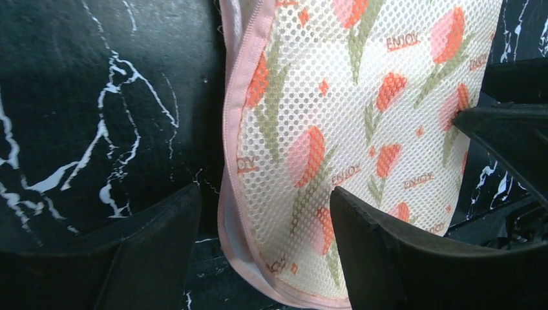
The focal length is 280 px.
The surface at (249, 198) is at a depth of twelve centimetres.
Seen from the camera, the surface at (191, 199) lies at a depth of thirteen centimetres.
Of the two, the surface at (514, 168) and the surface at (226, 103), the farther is the surface at (514, 168).
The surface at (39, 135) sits twelve centimetres from the camera.
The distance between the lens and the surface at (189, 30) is thirteen centimetres.
